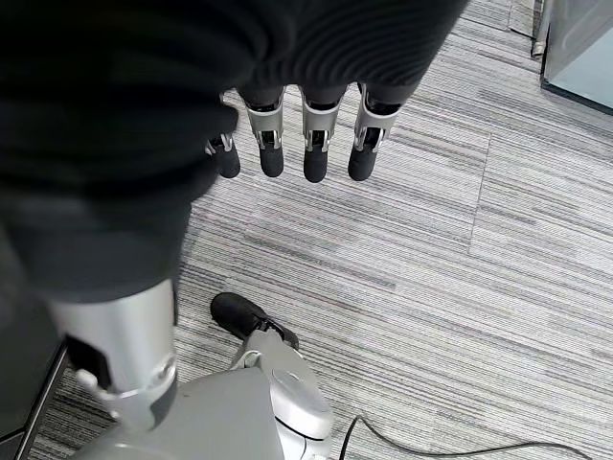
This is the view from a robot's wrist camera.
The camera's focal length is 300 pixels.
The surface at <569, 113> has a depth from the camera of 72.2 centimetres.
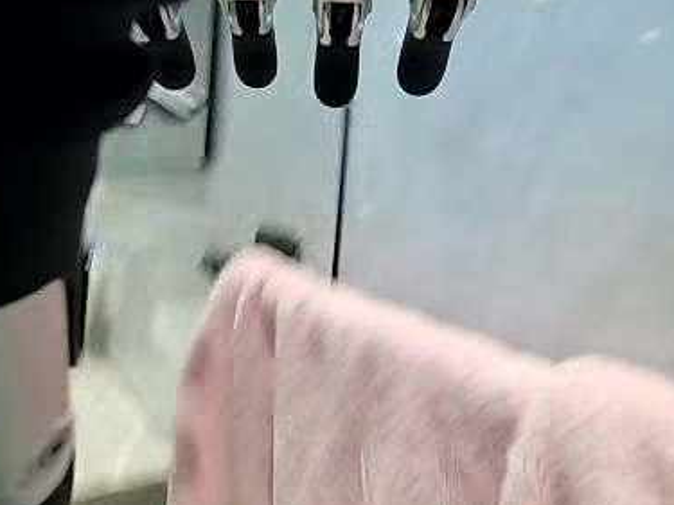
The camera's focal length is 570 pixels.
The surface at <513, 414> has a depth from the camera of 24.1 centimetres.
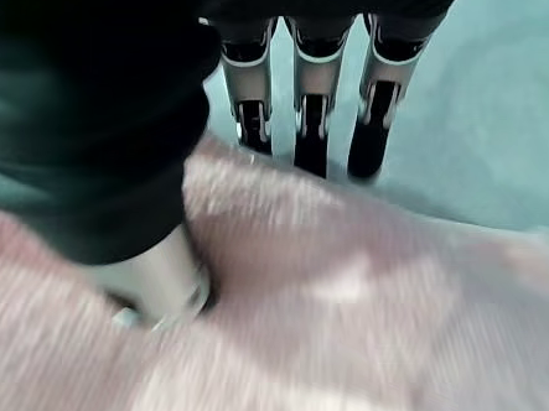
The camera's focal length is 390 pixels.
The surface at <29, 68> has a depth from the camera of 5.1 centimetres.
